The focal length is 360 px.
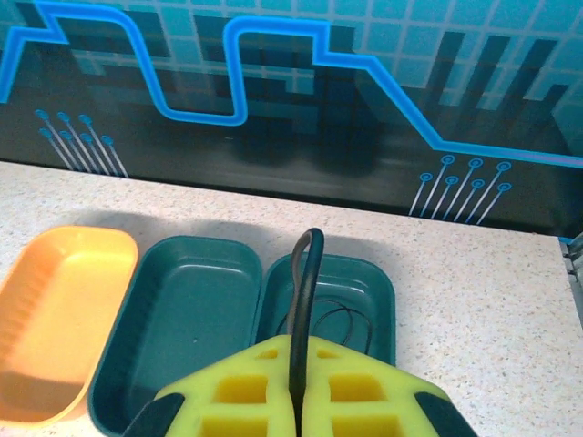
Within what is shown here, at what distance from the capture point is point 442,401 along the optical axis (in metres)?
0.060

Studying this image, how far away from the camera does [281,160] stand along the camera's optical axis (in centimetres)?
54.2

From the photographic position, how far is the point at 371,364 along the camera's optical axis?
0.241 ft

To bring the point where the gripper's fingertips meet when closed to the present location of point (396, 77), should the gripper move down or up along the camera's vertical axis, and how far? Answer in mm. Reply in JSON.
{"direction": "up", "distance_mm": 198}

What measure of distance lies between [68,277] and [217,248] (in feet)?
0.767

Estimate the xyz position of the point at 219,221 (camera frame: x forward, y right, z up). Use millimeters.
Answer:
(582, -119, 1)

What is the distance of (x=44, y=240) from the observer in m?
0.496

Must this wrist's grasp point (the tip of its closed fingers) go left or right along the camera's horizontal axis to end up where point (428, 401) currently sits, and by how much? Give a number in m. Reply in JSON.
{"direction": "right", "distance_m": 0.022}

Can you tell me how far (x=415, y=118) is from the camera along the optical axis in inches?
17.34

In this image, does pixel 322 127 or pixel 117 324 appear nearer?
pixel 117 324

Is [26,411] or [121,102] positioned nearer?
[26,411]

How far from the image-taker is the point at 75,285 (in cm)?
51.8

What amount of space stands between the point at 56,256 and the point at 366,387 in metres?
0.575

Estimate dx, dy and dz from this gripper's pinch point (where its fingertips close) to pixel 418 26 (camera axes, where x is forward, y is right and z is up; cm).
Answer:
(25.9, 12.4, 22.9)

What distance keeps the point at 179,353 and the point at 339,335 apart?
0.692ft

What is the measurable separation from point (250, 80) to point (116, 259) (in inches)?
13.02

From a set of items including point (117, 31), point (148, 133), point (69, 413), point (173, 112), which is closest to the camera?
point (69, 413)

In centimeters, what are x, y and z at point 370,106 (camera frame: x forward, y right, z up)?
(43.7, 9.5, 14.3)

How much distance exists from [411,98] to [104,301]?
19.33 inches

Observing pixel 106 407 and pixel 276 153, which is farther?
pixel 276 153

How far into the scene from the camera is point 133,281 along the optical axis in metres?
0.454

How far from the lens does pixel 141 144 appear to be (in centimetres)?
56.4

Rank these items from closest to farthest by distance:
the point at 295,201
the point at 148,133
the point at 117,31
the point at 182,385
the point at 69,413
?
the point at 182,385, the point at 69,413, the point at 117,31, the point at 148,133, the point at 295,201

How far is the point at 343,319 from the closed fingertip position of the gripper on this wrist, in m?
0.411

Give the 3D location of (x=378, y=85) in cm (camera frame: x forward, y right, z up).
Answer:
(41.2, 9.9, 15.9)

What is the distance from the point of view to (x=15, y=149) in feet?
2.077

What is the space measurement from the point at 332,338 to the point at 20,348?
41.3 centimetres
